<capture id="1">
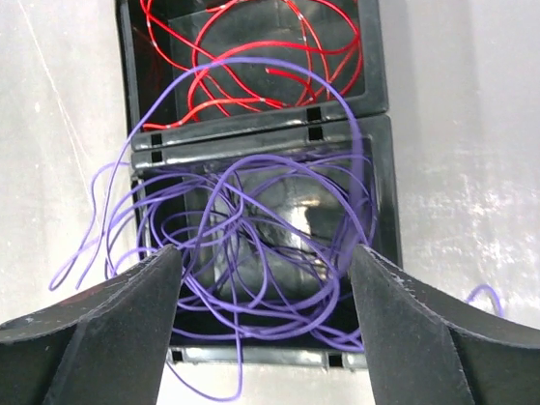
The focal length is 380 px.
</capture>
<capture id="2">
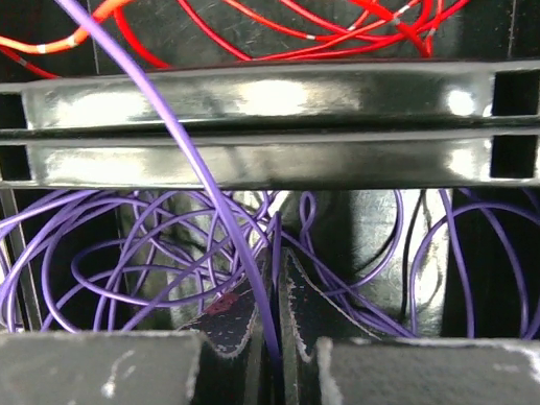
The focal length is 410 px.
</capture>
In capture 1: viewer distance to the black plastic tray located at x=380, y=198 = 175 millimeters
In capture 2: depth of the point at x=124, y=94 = 72 millimeters
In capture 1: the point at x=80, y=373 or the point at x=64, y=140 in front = The point at x=80, y=373
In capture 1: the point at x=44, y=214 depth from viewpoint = 339 millimeters
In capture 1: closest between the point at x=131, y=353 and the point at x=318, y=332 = The point at x=131, y=353
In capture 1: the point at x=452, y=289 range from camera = 240 millimeters
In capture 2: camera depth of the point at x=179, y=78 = 70 millimeters
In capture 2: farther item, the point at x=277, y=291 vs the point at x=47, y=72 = The point at x=47, y=72
